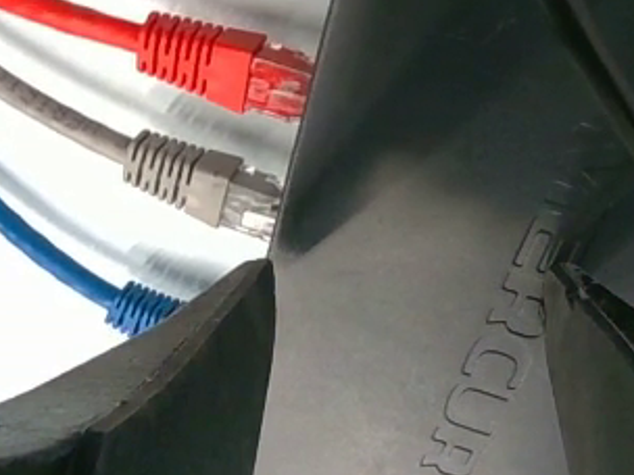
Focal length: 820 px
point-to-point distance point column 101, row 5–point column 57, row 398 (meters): 0.108
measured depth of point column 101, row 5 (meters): 0.175
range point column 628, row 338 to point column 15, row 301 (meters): 0.173
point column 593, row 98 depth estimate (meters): 0.133
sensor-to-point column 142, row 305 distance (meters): 0.203
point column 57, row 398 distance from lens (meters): 0.091
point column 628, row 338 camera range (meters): 0.103
